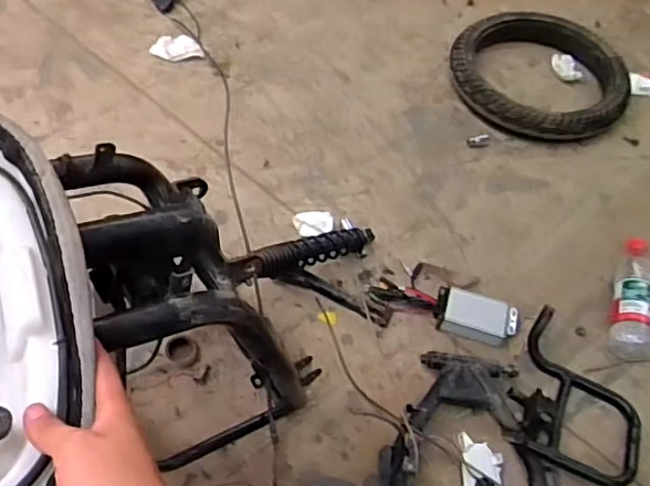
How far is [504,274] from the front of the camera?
1.099m

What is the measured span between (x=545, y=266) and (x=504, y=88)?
0.426 m

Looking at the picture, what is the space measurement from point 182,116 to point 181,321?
813 mm

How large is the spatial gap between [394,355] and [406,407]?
112 millimetres

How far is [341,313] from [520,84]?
0.645 meters

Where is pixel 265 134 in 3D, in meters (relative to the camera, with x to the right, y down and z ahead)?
(-0.117, -0.213, 1.243)

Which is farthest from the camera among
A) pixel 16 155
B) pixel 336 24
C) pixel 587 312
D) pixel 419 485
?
pixel 336 24

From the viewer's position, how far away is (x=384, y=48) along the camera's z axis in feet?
4.593

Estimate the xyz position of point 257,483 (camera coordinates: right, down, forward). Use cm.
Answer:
(-9.6, 33.8, 87.5)

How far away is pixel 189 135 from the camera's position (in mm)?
1233

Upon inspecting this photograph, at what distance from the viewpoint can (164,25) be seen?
1.392 meters

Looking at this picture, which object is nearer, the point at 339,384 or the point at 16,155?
the point at 16,155

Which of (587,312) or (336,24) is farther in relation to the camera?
(336,24)

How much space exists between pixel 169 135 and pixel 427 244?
0.539 metres

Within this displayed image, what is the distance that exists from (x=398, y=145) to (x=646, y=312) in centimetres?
51.2

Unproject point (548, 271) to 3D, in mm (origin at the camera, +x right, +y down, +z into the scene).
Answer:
(376, 48, 1093)

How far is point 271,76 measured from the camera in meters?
1.330

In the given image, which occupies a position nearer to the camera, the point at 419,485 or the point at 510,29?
the point at 419,485

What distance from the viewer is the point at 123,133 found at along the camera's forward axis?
1224mm

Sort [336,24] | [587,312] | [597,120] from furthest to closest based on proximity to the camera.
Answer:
[336,24] → [597,120] → [587,312]

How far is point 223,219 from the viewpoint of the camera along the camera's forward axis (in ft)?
3.773

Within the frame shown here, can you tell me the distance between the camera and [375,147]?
122.7 cm

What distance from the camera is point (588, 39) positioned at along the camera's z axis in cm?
122.9
